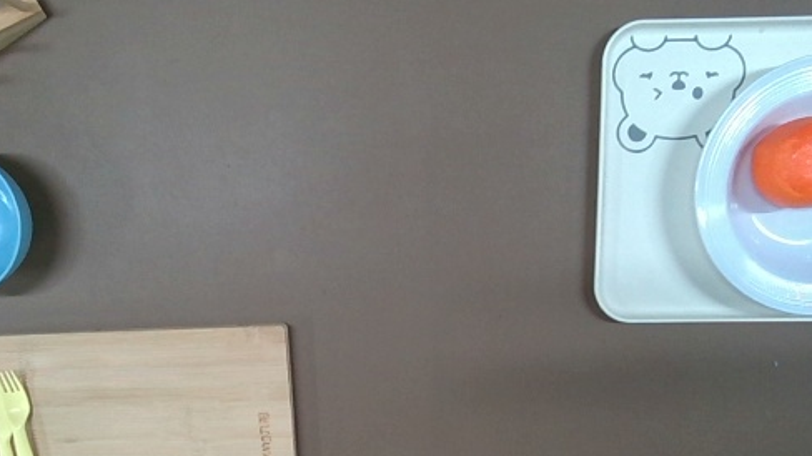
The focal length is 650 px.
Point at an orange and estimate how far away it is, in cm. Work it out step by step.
Position in the image: (804, 162)
Edge pixels: (804, 118), (804, 207)
Size in the image = 207 - 118 = 89 px
True size ~ 7.3 cm
Distance from the camera = focal length * true size / size in the image = 650 * 7.3 / 89 = 53.3 cm
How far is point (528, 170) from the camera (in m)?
0.590
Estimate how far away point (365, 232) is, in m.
0.605
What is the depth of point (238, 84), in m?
0.590
